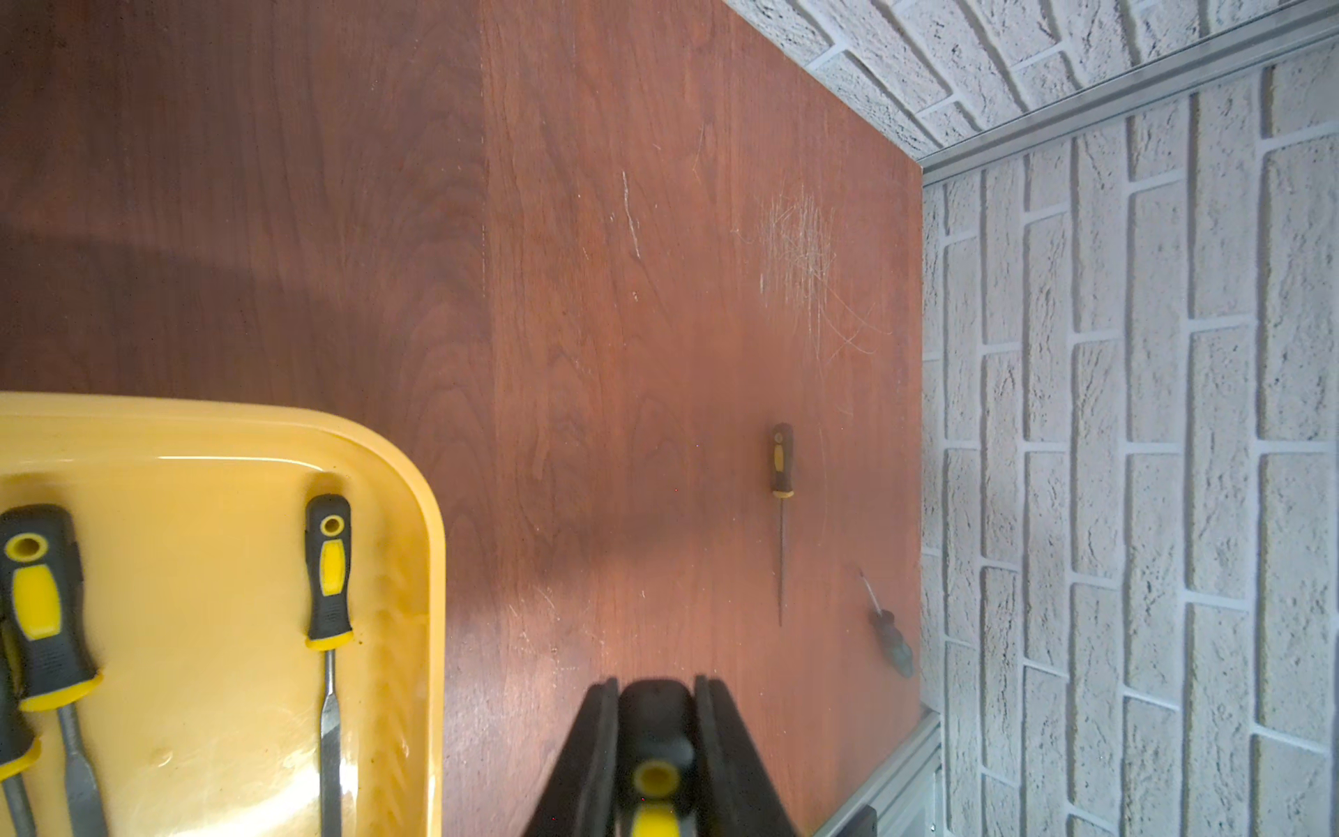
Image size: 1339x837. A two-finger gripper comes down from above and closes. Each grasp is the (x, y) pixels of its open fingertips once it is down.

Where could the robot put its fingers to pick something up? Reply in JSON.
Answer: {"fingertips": [[753, 458], [796, 443]]}

